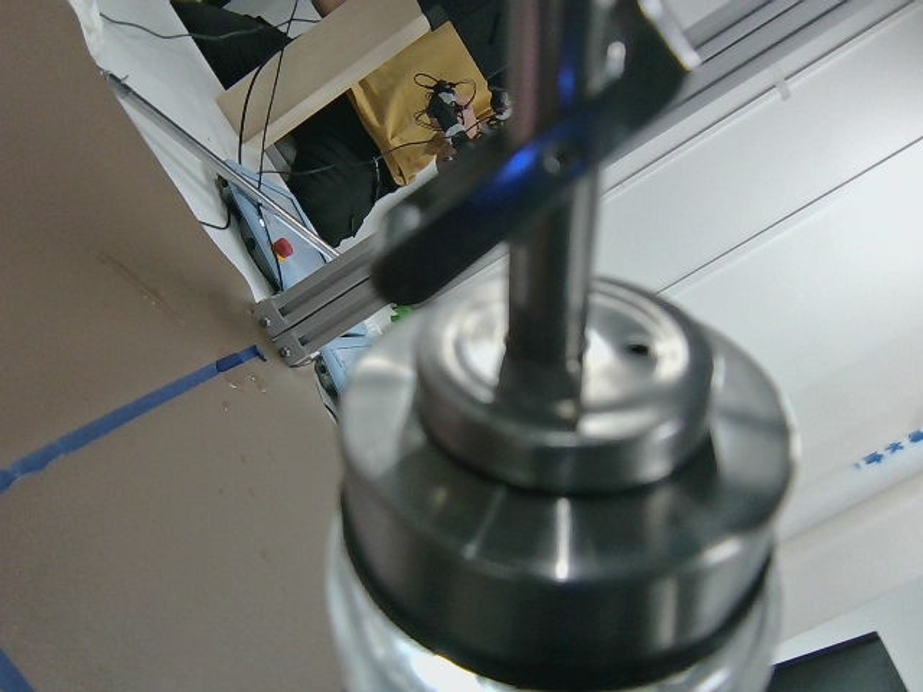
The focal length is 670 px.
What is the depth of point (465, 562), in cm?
11.0
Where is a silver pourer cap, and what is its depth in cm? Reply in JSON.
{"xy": [566, 544], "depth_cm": 11.0}
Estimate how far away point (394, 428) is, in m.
0.13
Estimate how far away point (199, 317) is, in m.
0.54
